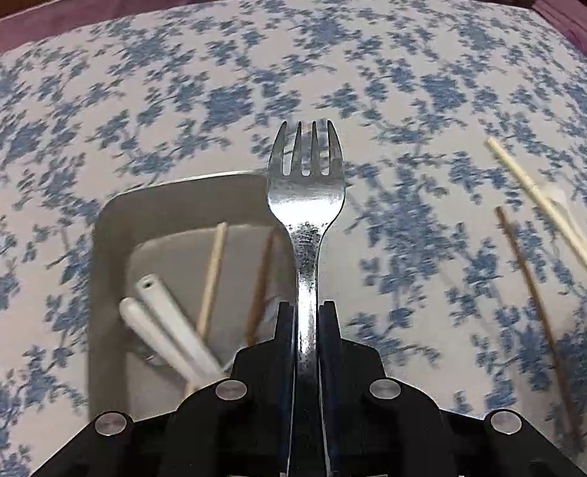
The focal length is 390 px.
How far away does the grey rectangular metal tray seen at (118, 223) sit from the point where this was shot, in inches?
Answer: 9.5 inches.
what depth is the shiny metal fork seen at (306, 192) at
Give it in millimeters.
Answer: 139 millimeters.
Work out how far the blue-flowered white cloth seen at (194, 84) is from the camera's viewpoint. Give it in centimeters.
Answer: 38.2 centimeters.
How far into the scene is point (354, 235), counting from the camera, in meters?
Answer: 0.281 meters.
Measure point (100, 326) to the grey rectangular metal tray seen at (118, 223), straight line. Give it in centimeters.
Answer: 7.3 centimeters.
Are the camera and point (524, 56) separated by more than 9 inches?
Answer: Yes.
